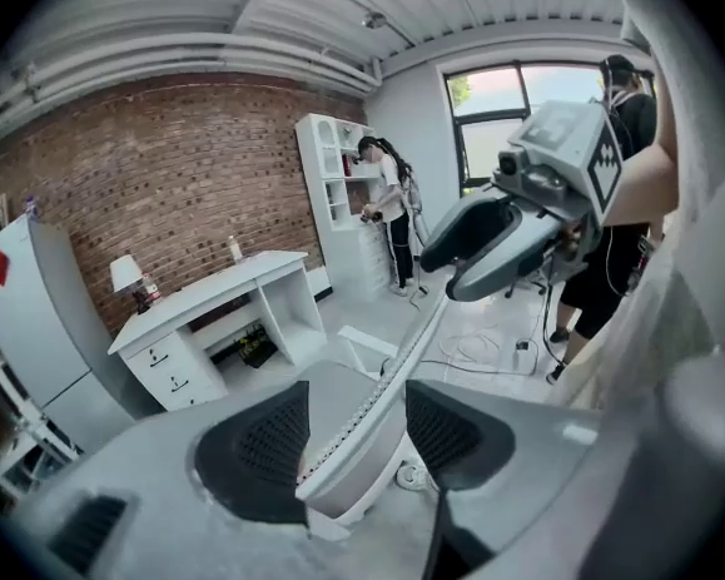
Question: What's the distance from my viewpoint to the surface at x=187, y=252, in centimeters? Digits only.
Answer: 114.9

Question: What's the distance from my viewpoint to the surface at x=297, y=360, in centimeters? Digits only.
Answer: 133.6

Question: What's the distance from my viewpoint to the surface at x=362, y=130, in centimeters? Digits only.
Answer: 183.3

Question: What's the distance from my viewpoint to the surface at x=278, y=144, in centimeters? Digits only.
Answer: 148.1

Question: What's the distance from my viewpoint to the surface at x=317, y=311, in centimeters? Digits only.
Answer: 136.1

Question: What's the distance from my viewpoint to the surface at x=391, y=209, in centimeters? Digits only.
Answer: 162.0

